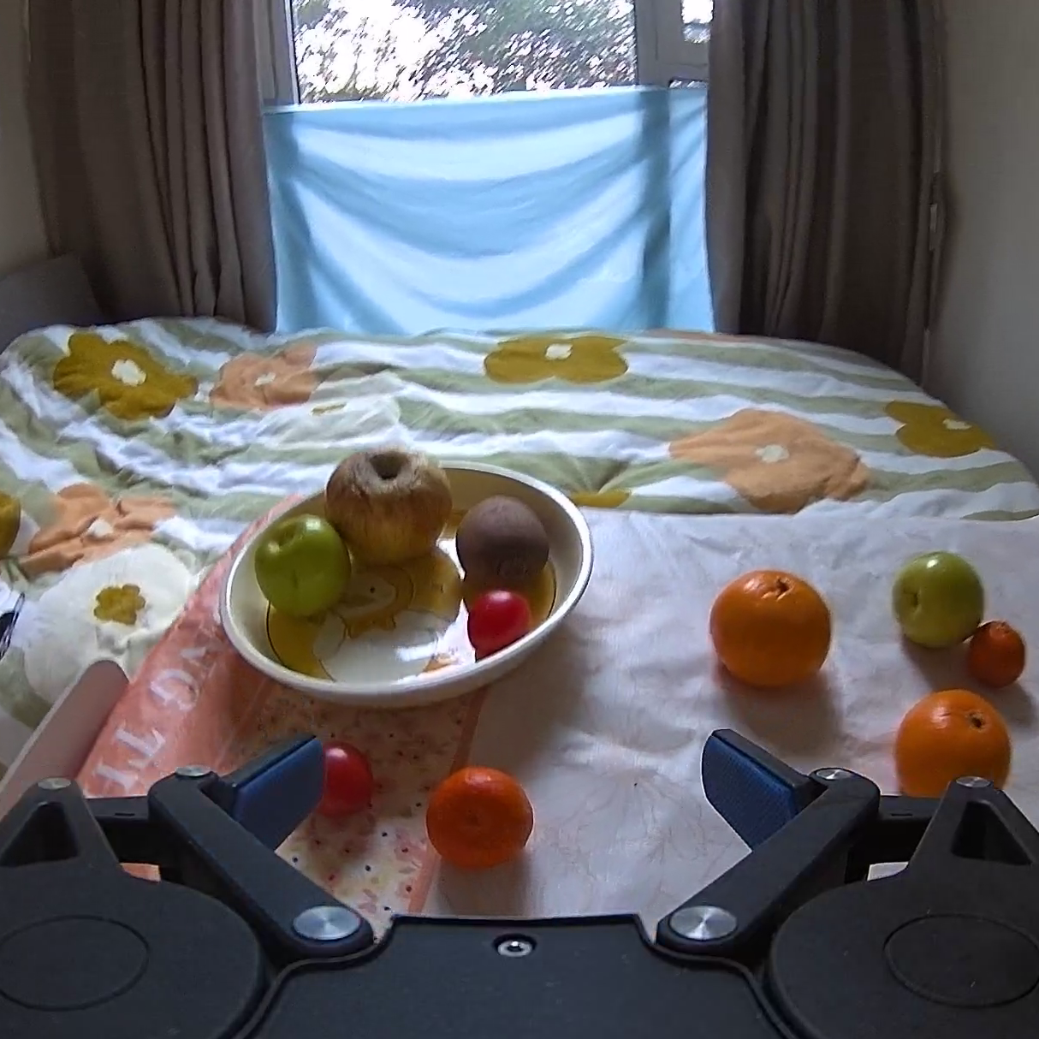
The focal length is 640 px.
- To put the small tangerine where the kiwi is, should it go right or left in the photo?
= left
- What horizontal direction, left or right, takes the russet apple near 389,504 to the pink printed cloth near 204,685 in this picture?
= left
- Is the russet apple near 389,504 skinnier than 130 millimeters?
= Yes.
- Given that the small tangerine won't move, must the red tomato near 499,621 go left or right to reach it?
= right
